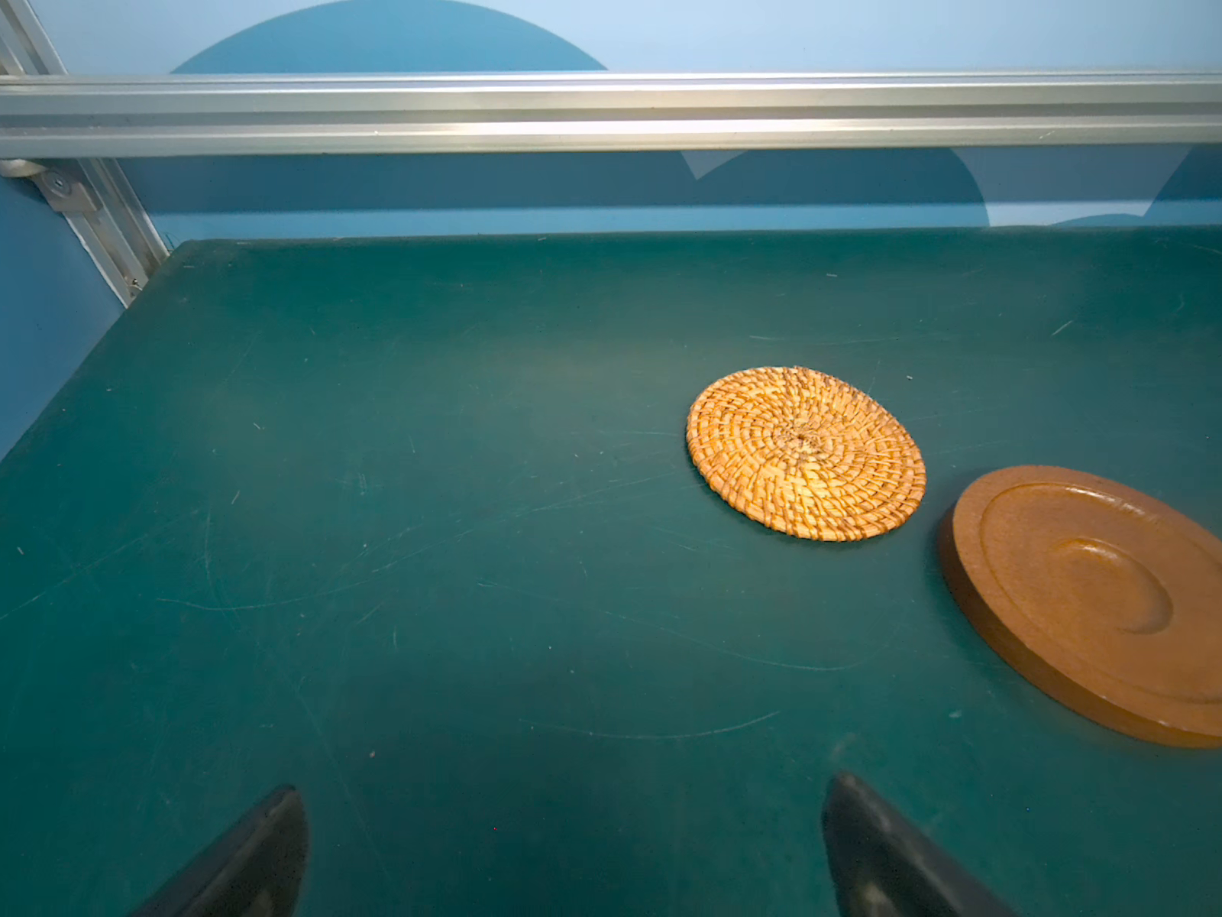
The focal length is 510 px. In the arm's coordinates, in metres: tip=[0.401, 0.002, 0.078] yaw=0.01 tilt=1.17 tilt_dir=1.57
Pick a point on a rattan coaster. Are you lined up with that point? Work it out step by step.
Rattan coaster: at (807, 456)
Spot straight below the gripper: (553, 859)
Offset right in the image: about 0.115 m
Offset up in the image: about 0.141 m
Image right, in the arm's axes = (cos(yaw), sin(yaw)) = (cos(0.01), sin(0.01)) = (1.000, 0.010)
Image up, in the arm's axes = (-sin(yaw), cos(yaw)) = (-0.010, 1.000)
Move = offset right * image right + offset up * image up = 0.115 * (1.000, 0.010) + 0.141 * (-0.010, 1.000) = (0.114, 0.142) m
Target = tip + move = (0.401, 0.002) + (0.114, 0.142) = (0.515, 0.144) m
Length of the move = sqrt(0.114^2 + 0.142^2) = 0.182 m
Lined up (within 0.02 m)? 0.182 >= 0.02, so no
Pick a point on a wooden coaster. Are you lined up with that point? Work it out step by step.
Wooden coaster: at (1107, 597)
Spot straight below the gripper: (553, 859)
Offset right in the image: about 0.204 m
Offset up in the image: about 0.072 m
Image right, in the arm's axes = (cos(yaw), sin(yaw)) = (cos(0.01), sin(0.01)) = (1.000, 0.010)
Image up, in the arm's axes = (-sin(yaw), cos(yaw)) = (-0.010, 1.000)
Move = offset right * image right + offset up * image up = 0.204 * (1.000, 0.010) + 0.072 * (-0.010, 1.000) = (0.203, 0.074) m
Target = tip + move = (0.401, 0.002) + (0.203, 0.074) = (0.604, 0.076) m
Length of the move = sqrt(0.203^2 + 0.074^2) = 0.216 m
Lined up (within 0.02 m)? 0.216 >= 0.02, so no
